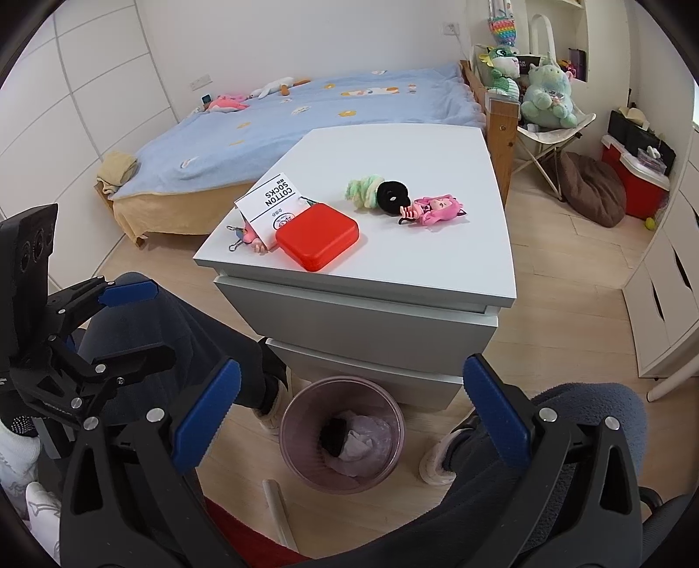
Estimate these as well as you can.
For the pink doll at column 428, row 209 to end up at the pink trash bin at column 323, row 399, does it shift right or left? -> left
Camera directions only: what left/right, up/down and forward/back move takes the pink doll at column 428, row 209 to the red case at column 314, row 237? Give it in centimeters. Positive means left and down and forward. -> 10.7, 2.9, -0.7
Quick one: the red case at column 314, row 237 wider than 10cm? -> No
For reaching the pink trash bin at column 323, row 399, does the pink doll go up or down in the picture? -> down
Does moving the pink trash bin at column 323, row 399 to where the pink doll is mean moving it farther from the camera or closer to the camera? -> closer
